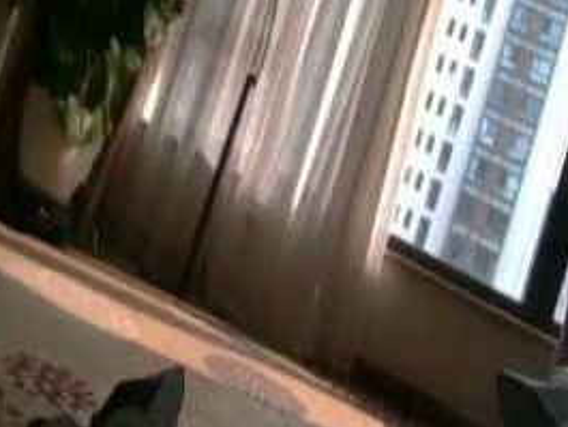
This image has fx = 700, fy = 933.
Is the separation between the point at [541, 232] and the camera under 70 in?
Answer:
no
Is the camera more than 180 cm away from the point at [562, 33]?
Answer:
yes
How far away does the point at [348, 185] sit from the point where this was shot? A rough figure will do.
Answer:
The point at [348, 185] sits about 311 cm away.
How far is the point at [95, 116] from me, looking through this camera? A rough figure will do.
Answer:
I'd estimate 266 cm.
